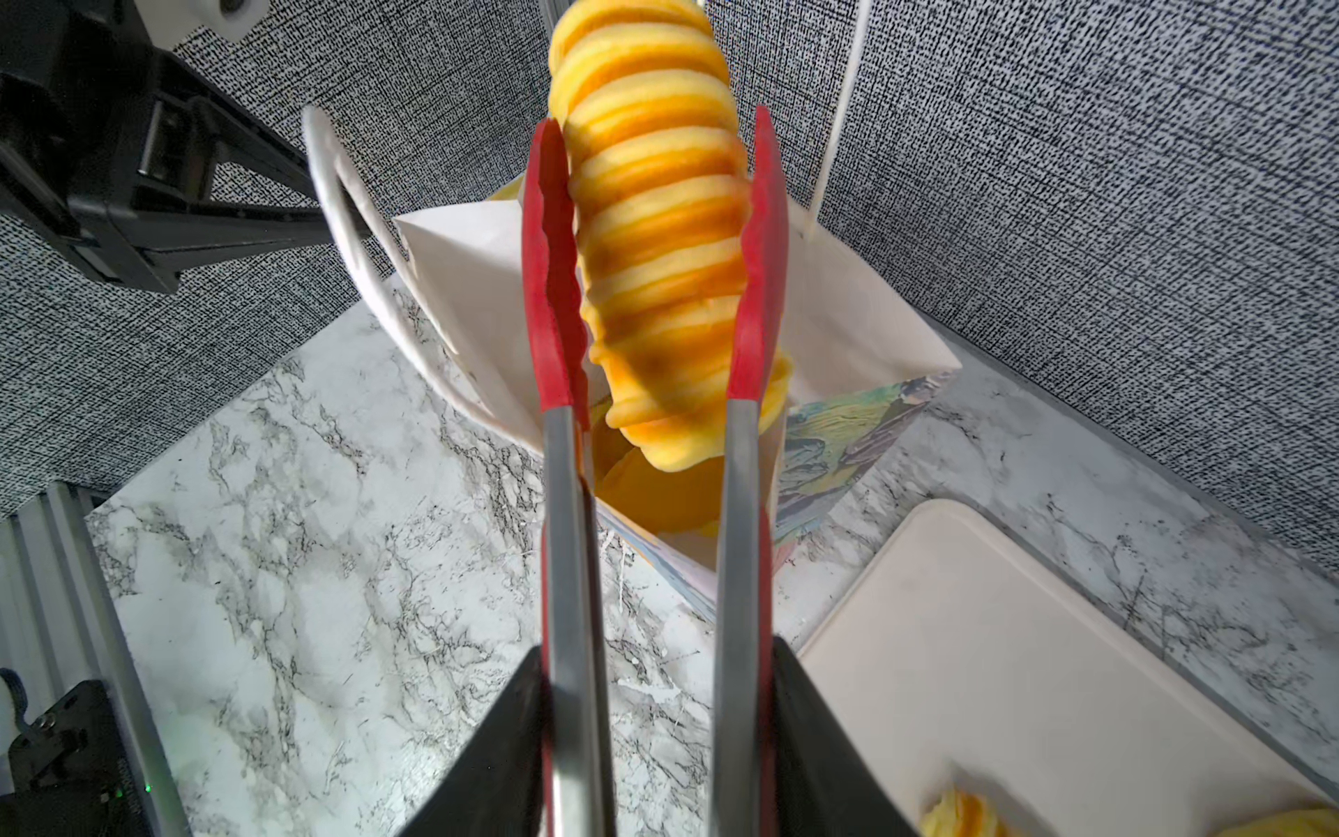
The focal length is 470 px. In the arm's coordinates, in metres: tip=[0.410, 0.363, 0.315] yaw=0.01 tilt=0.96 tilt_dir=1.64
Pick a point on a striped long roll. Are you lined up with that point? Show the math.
Striped long roll: pixel (639, 97)
Where the gripper would land if it went straight down: (686, 675)
Gap right in the image: about -0.002 m
Gap up in the image: about 0.119 m
Image right, in the arm's axes = (cos(yaw), sin(yaw)) = (cos(0.01), sin(0.01)) = (1.000, 0.010)
Image up, in the arm's axes = (-sin(yaw), cos(yaw)) = (-0.010, 1.000)
Move = gap right * image right + gap up * image up = -0.002 * (1.000, 0.010) + 0.119 * (-0.010, 1.000) = (-0.003, 0.119) m
Goal = tip + move = (0.410, 0.363) + (-0.003, 0.119) = (0.407, 0.482) m
Length of the move = sqrt((-0.003)^2 + 0.119^2) = 0.119 m
Lined up (within 0.02 m)? 0.119 >= 0.02, so no
